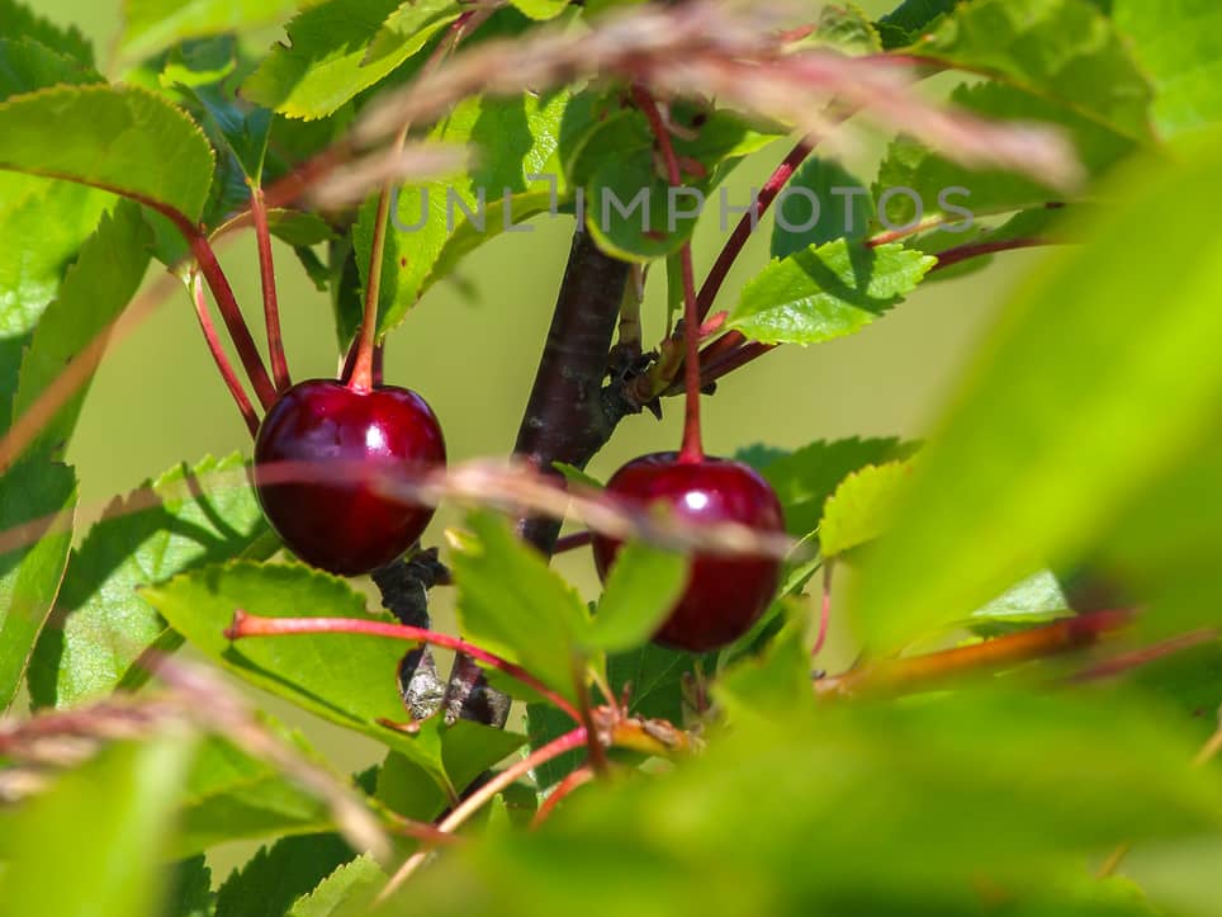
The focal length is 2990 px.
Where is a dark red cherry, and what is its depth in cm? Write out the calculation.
Position in the image: (354, 496)
Edge pixels: (337, 575), (355, 391)
Size in the image = √((355 - 337)² + (575 - 391)²) = 185 px
Physical size ≈ 1.9 cm
Distance from the camera = focal length · physical size / size in the image = 2990 · 1.9 / 185 = 30.7 cm
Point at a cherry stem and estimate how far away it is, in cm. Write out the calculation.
Position in the image: (388, 632)
Edge pixels: (237, 611), (574, 705)
Size in the image = √((574 - 237)² + (705 - 611)²) = 350 px
Physical size ≈ 3.1 cm
Distance from the camera = focal length · physical size / size in the image = 2990 · 3.1 / 350 = 26.5 cm
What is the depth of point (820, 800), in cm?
18.2
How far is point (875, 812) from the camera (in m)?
0.181
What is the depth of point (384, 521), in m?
0.301
